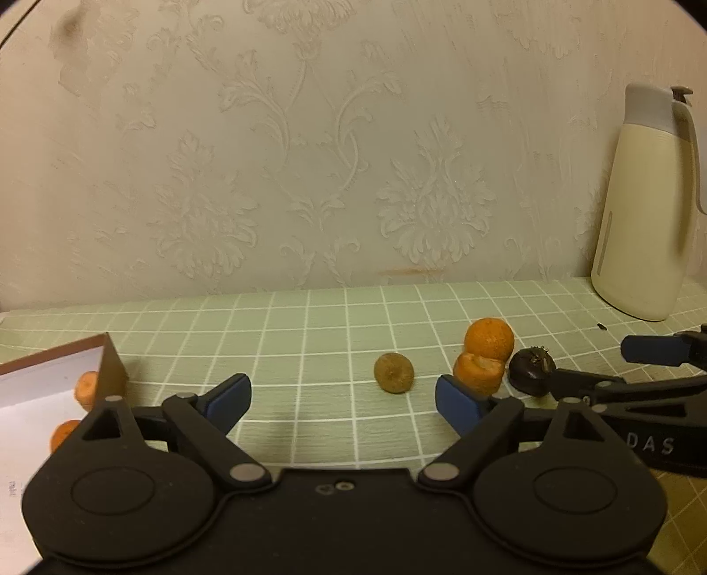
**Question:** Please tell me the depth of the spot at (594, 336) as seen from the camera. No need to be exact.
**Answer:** Approximately 0.25 metres.

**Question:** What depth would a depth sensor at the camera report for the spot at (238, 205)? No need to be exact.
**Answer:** Approximately 0.33 metres.

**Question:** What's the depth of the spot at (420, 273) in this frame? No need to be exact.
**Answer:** Approximately 0.38 metres.

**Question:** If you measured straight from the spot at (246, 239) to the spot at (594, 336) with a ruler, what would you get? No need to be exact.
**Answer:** Approximately 0.38 metres.

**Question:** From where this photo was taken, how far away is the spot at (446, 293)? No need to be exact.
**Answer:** Approximately 0.34 metres.

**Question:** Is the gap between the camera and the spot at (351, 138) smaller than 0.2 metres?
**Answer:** No.

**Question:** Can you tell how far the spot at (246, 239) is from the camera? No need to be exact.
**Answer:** Approximately 0.35 metres.

